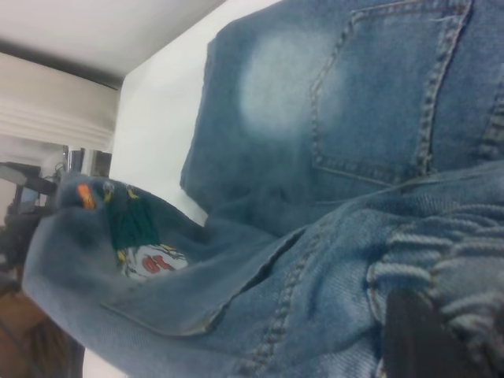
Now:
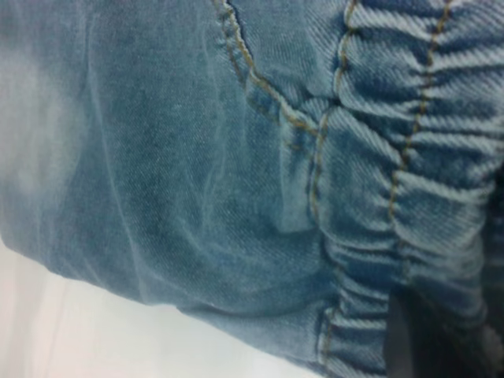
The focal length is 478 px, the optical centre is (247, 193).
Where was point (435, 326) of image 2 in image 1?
on the gripper
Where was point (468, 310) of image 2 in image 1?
on the gripper
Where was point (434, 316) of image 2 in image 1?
on the gripper
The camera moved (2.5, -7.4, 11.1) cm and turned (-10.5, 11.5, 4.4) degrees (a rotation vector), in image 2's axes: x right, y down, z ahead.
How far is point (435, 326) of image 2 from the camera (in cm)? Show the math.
In image 1: it moves with the camera, so can't triangulate
Depth by eye ≈ 10.4 cm
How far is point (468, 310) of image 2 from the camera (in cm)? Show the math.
In image 1: it moves with the camera, so can't triangulate
Depth by eye ≈ 10.8 cm
